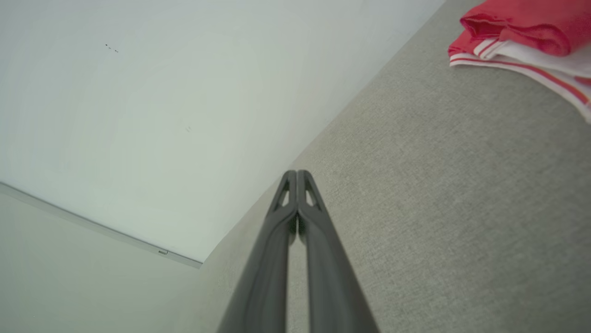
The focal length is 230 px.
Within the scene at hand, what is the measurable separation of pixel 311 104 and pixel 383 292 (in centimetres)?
52.9

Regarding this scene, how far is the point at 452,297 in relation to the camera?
14.1cm

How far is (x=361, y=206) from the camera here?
0.797ft

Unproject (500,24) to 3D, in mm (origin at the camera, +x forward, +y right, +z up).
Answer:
(169, 163, 108)

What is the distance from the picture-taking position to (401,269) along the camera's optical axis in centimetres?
17.6

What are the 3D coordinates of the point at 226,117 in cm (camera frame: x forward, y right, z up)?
(66.2, -19.6, 13.2)

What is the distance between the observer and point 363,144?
0.301 meters

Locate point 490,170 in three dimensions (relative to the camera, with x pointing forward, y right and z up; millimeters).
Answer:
(160, 144, -6)

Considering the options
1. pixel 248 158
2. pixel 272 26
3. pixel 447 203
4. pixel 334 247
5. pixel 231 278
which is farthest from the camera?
pixel 248 158

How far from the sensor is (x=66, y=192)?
0.858m

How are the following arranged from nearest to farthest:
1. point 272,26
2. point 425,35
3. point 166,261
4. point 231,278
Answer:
point 425,35 → point 231,278 → point 272,26 → point 166,261

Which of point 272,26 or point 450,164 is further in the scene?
point 272,26

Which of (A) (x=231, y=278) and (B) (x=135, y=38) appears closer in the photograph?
(A) (x=231, y=278)

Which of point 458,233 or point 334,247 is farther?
point 458,233

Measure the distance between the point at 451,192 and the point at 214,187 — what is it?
76.3 centimetres

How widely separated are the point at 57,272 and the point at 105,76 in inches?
28.92

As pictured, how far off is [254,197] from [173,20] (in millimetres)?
579

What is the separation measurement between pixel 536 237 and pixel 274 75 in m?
0.577

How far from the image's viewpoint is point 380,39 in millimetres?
539

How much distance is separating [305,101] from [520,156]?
1.717 ft

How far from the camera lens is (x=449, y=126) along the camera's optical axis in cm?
20.7

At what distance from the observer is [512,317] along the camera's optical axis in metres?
0.116

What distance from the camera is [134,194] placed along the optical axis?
0.849 m
